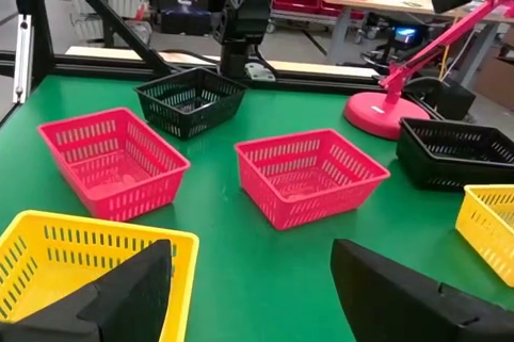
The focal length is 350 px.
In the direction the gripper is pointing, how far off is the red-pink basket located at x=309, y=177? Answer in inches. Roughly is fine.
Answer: Roughly 14 inches.
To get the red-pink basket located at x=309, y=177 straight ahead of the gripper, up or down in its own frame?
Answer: Down.
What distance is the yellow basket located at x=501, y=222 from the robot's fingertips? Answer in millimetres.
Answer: Roughly 359 millimetres.
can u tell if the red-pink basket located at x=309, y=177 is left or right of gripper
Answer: Right.
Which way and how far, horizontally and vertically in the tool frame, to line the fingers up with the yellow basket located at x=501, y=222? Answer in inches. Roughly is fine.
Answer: Right 11 inches, then down 4 inches.
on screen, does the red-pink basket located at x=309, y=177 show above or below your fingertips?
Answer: Above.
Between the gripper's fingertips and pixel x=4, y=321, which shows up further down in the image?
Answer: Pixel x=4, y=321.
